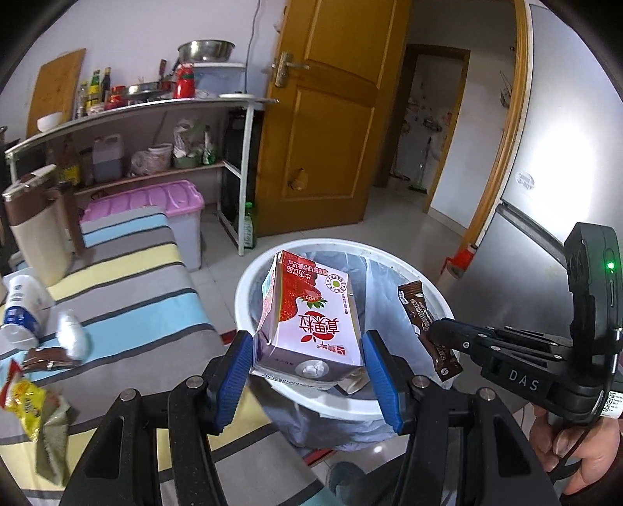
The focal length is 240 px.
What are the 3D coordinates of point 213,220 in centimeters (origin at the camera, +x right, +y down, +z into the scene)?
(-58.3, -31.8, 136.7)

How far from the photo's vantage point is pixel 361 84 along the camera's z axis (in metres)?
0.990

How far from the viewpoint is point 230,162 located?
3.533 ft

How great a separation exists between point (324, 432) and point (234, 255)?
1.059 metres

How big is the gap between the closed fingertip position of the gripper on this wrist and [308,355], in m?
0.032

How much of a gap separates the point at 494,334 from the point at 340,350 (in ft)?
0.481

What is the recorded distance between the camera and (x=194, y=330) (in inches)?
7.29

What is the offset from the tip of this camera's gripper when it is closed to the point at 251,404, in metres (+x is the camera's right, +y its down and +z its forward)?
(-0.040, 0.059, 0.017)

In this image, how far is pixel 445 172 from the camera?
1.999m

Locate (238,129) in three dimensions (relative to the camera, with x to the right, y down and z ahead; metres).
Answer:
(-0.357, -0.731, 1.031)

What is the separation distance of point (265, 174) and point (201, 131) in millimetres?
391

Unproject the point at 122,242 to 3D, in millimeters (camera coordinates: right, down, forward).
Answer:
(-260, -41, 259)

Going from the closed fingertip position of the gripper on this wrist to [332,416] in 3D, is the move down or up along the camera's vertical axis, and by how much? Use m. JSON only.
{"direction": "down", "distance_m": 0.069}

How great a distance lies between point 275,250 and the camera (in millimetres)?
289

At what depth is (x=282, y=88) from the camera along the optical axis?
2.755ft

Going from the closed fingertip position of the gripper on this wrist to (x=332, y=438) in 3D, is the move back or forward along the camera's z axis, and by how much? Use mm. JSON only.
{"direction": "forward", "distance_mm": 39}

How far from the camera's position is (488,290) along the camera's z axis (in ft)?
1.803

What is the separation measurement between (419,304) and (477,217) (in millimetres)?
1096

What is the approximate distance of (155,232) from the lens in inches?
11.47

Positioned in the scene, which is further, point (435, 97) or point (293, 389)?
point (435, 97)

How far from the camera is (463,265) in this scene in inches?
36.66

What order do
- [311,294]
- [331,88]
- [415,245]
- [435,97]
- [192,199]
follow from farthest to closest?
[435,97], [415,245], [331,88], [192,199], [311,294]

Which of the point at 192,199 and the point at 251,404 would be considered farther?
the point at 192,199

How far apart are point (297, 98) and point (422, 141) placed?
2844mm

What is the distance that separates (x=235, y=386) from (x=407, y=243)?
1.727 m

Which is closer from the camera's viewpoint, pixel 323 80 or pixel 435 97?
pixel 323 80

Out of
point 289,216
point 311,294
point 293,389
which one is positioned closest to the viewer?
point 311,294
